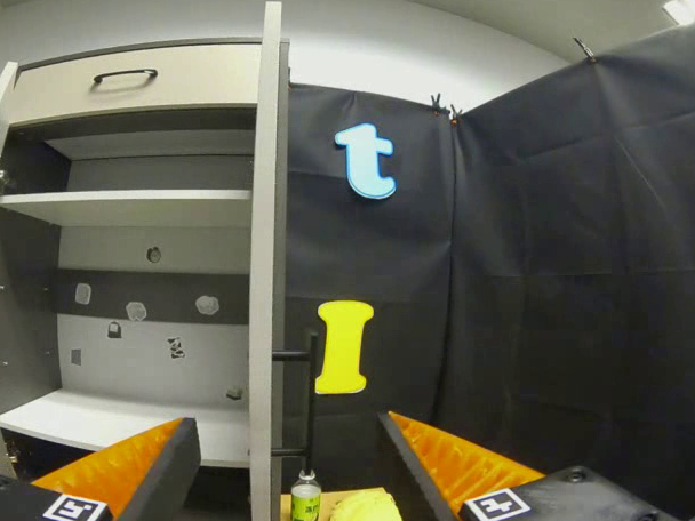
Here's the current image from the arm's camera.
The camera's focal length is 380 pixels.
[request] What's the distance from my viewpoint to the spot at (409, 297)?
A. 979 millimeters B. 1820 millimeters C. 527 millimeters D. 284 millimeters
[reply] C.
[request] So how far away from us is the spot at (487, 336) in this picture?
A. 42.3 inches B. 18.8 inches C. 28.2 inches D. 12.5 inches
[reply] B.
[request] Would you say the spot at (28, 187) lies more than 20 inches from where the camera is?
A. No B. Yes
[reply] A.
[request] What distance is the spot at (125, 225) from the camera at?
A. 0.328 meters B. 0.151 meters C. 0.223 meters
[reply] A.
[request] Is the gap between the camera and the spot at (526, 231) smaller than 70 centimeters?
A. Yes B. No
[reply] A.
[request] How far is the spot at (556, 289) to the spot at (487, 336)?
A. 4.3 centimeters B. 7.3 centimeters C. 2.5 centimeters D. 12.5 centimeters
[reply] D.
